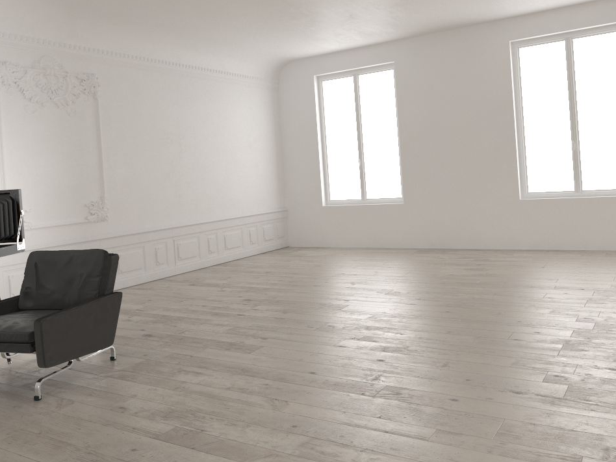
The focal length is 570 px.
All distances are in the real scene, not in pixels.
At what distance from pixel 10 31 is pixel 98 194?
239cm

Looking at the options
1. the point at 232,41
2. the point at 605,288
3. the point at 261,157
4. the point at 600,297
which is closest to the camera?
the point at 600,297

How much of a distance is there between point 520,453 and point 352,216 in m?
8.32

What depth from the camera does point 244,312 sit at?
6.44 meters

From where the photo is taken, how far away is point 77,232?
780cm

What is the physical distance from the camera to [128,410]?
3.91 metres

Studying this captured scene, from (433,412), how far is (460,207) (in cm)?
694

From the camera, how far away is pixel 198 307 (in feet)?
22.5

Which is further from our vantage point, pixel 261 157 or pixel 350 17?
pixel 261 157

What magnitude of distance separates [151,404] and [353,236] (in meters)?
7.58

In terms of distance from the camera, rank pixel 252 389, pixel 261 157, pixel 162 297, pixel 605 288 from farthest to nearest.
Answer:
pixel 261 157
pixel 162 297
pixel 605 288
pixel 252 389

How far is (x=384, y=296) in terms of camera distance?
22.2ft

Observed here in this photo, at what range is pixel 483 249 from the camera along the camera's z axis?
9819mm

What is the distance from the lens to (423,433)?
10.8 ft

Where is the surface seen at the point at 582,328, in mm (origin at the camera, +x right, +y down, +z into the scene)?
(2348, 827, 5022)

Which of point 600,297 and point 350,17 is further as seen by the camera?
point 350,17

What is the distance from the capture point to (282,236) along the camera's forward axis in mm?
11918

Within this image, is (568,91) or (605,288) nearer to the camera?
(605,288)

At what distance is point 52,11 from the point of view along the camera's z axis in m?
7.10

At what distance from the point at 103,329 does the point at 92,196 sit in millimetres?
3760

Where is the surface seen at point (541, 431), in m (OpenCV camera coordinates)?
(1.26, 1.08, 3.22)

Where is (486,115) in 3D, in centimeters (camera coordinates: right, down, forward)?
(302, -195, 961)

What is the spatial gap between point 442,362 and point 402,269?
411 centimetres
